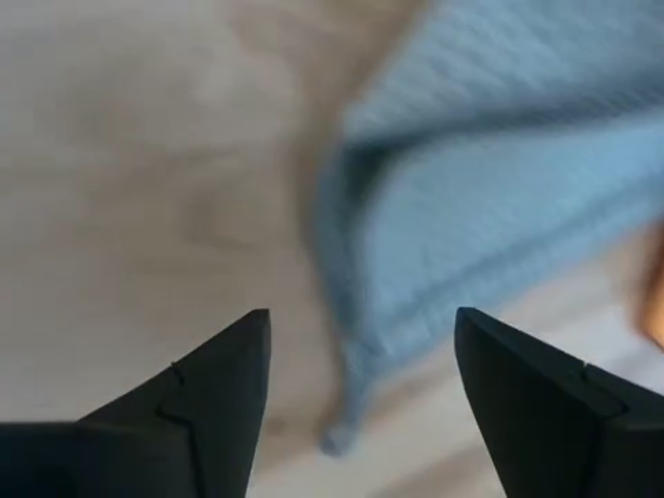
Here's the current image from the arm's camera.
(1) the depth at pixel <406, 204>, in mm?
Solution: 133
(2) Pixel <61, 163> is how far from pixel <562, 43>, in mm?
Solution: 147
(3) Distance from pixel <379, 423> to pixel <60, 97>, in mm?
Solution: 134
(4) Compute the depth of pixel <270, 213> in camera coordinates. In mm, please.
Solution: 113
(5) Is pixel <61, 163> located more distant from the camera compared to pixel <562, 43>? Yes or no?
Solution: no
